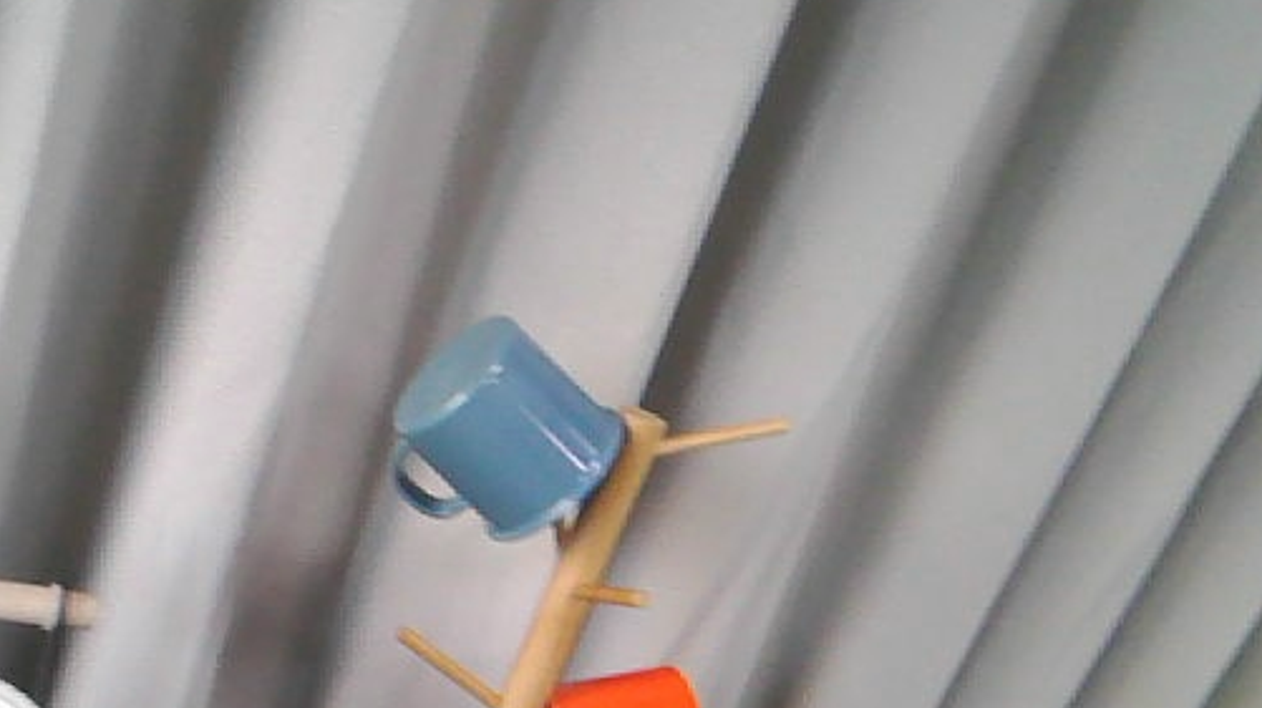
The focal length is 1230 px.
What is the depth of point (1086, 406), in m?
0.746
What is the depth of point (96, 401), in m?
0.591
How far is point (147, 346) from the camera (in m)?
0.586
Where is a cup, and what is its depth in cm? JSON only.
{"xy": [512, 434], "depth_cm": 47.8}
